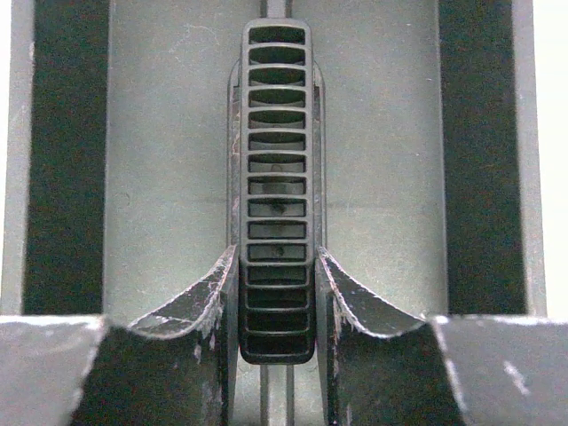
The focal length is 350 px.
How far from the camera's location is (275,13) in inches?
6.96

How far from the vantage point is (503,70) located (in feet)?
0.479

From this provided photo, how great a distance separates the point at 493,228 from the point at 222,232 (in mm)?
127

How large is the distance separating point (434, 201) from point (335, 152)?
0.059m

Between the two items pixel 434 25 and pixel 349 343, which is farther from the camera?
pixel 434 25

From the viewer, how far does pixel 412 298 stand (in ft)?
0.603

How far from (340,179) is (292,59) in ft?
0.228

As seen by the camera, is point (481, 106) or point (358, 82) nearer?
point (481, 106)

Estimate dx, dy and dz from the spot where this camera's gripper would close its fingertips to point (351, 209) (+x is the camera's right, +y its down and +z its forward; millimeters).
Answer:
(39, -20, 35)

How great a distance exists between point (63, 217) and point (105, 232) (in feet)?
0.101

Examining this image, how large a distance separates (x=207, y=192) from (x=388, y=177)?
0.315ft

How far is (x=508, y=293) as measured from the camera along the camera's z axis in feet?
0.467

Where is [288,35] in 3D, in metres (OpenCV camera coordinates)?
(0.003, -0.070, 0.135)

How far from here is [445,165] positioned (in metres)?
0.184

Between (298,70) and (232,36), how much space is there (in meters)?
0.073

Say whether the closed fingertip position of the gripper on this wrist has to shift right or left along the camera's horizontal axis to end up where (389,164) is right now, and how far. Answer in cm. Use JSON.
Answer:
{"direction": "right", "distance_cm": 5.9}

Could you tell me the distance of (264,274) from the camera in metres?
0.110

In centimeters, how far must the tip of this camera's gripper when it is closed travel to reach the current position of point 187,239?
5.7

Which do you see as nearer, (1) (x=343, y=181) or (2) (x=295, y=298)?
(2) (x=295, y=298)

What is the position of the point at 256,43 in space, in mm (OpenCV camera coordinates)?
(-10, -67, 136)

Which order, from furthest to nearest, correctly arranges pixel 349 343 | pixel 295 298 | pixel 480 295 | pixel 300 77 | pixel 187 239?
1. pixel 187 239
2. pixel 480 295
3. pixel 300 77
4. pixel 295 298
5. pixel 349 343

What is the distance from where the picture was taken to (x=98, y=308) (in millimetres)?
173

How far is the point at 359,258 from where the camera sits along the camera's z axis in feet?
0.602

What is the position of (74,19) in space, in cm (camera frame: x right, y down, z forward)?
(-9.2, -8.7, 15.3)

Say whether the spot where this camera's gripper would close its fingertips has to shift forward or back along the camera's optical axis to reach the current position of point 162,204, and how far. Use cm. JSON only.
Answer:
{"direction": "forward", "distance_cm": 3.1}

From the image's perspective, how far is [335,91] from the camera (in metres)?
0.186

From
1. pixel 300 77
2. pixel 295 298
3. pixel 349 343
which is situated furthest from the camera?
pixel 300 77
